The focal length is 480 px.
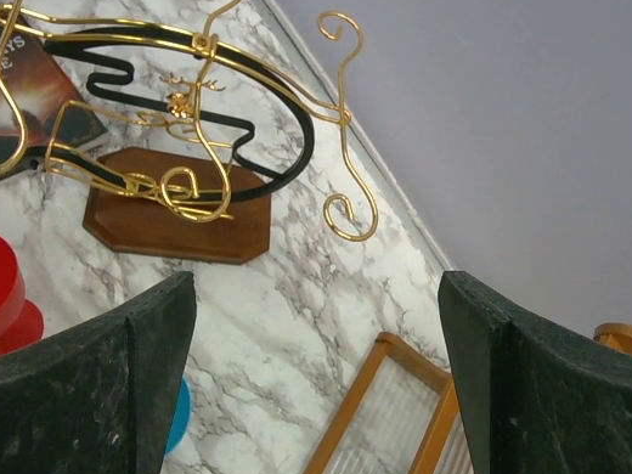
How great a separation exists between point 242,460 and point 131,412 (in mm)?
467

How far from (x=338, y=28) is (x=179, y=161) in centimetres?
31.0

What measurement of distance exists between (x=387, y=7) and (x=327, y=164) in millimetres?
233

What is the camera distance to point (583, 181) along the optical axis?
522 millimetres

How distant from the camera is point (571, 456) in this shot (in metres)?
0.068

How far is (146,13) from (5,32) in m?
0.425

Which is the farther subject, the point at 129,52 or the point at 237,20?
the point at 237,20

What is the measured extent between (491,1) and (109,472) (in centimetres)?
57.7

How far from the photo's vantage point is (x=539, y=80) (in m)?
0.515

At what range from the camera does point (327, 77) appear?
78.0 centimetres

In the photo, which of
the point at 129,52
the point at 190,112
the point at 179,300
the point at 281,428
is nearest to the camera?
the point at 179,300

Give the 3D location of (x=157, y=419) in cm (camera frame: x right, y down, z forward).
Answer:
(-3.8, 4.4, 11.8)

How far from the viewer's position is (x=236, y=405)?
542 millimetres

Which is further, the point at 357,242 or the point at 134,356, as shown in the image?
the point at 357,242

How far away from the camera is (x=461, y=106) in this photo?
1.997 ft

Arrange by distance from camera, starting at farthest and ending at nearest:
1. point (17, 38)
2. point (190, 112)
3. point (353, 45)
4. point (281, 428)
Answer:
point (353, 45) > point (17, 38) > point (281, 428) > point (190, 112)

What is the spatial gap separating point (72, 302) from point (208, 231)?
0.165 metres

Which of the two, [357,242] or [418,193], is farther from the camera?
[418,193]

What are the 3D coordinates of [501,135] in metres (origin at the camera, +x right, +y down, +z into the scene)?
(0.231, -0.126, 0.580)

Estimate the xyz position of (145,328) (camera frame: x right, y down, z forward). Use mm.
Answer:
(-38, 21, 110)

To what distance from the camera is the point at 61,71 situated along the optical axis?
594mm

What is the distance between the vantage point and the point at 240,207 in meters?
0.623

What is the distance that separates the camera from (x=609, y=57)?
1.476 ft
